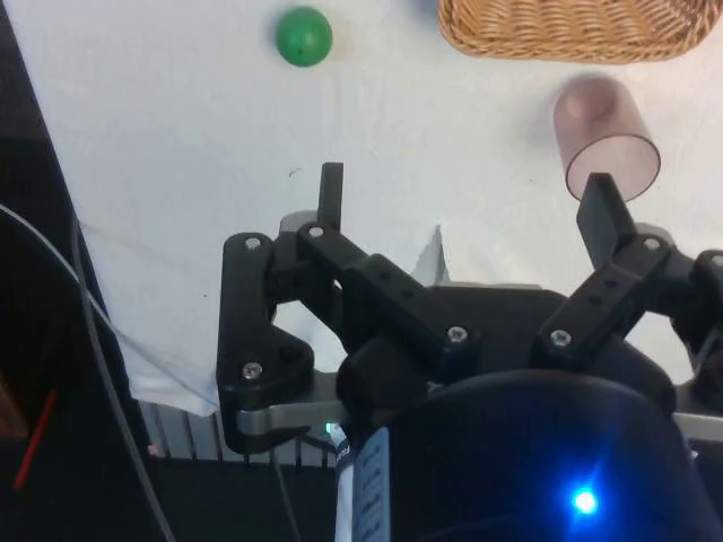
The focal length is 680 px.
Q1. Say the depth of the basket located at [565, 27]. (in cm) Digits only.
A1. 49.9

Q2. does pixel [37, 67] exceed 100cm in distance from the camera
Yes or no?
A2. No.

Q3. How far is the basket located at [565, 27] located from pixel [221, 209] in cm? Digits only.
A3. 36.5

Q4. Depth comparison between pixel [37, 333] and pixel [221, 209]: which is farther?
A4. pixel [37, 333]

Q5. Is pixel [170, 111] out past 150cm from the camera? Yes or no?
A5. No.

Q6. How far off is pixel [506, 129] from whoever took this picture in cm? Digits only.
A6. 61.2

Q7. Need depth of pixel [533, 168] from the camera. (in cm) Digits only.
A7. 64.2

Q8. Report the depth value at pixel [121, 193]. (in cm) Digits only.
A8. 68.4

